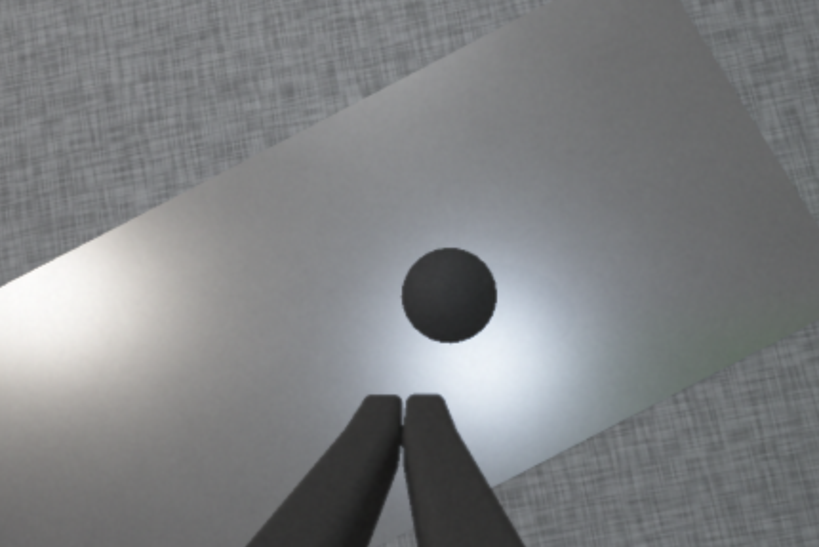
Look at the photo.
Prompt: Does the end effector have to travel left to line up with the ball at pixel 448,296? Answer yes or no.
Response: No

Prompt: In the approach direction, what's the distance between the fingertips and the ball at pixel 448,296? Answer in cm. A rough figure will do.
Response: 22 centimeters

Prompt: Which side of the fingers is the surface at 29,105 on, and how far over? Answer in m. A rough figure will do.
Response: 0.27 meters left

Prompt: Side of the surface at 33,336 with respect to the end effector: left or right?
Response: Left

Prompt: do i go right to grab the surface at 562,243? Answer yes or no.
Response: Yes

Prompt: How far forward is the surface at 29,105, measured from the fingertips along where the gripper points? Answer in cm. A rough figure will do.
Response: 34 centimeters

